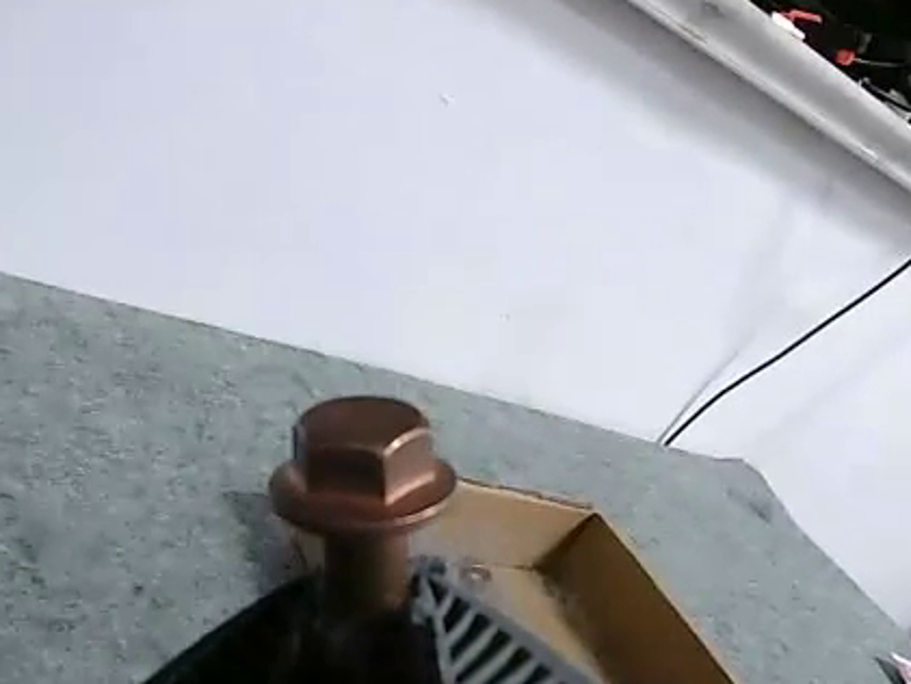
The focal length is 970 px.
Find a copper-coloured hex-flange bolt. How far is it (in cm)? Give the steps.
Location: (362, 481)
Endpoints: (310, 529), (443, 461)
Apparent size = √((443 − 310)² + (529 − 461)²) = 149 px
True size ≈ 1.9 cm
Distance = focal length × true size / apparent size = 970 × 1.9 / 149 = 12.4 cm
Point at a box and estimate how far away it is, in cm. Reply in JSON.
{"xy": [570, 576], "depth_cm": 45.6}
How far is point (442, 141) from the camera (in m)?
0.50
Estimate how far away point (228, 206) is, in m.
0.47
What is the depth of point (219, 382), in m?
0.47
